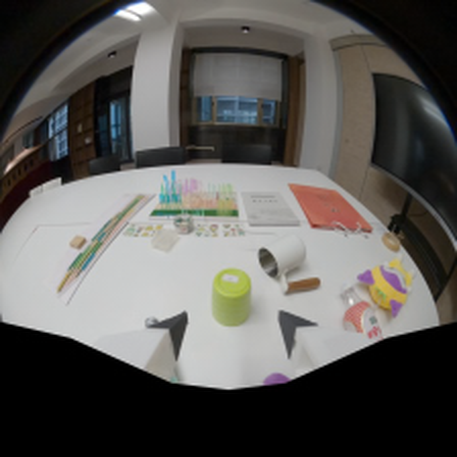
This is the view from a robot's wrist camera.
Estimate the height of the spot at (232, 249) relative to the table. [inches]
0.0
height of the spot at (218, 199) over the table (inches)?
1.6
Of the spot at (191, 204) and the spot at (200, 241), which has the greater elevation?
spot at (191, 204)
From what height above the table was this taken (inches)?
12.0
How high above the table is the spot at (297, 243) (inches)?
3.0
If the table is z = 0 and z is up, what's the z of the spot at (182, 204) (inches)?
1.0
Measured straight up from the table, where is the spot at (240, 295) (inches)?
3.5
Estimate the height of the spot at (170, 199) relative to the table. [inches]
1.5
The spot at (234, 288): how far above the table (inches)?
3.6
